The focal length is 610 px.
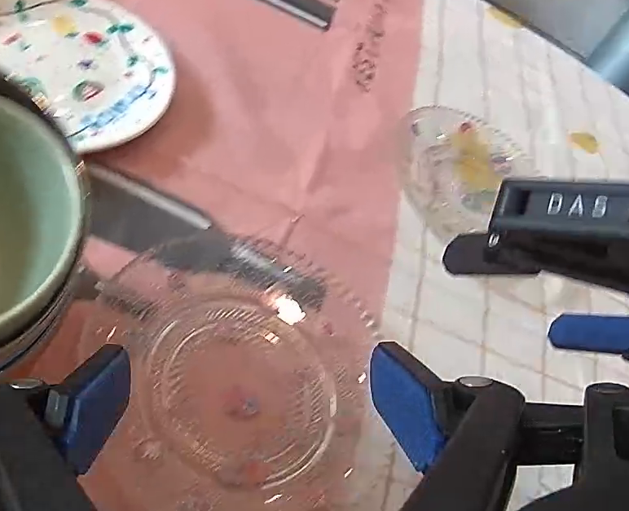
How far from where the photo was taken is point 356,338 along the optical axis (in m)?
0.305

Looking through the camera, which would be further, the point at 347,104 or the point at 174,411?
the point at 347,104

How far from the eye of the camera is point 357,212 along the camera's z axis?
0.353 m

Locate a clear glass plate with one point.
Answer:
(239,401)

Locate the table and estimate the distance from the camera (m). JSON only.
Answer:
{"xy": [492, 59], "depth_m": 0.547}

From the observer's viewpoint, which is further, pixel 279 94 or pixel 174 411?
pixel 279 94

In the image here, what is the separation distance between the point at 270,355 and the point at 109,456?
89mm

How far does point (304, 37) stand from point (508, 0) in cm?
146.3

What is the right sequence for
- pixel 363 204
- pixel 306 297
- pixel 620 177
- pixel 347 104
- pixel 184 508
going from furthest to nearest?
pixel 620 177, pixel 347 104, pixel 363 204, pixel 306 297, pixel 184 508

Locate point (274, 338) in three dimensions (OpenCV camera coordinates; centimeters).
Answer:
(-1.9, 3.9, 28.4)

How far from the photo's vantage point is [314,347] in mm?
291

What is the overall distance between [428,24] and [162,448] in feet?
1.466

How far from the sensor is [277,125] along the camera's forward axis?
365 millimetres

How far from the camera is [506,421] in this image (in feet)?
0.293

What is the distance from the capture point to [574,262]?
189 millimetres

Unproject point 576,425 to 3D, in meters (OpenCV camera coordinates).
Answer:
(0.043, 0.028, 0.089)

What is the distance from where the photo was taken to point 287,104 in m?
0.380

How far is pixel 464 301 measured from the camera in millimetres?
351

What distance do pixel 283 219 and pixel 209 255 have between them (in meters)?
0.051

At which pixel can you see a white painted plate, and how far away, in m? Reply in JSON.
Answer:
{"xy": [85, 67], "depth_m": 0.317}
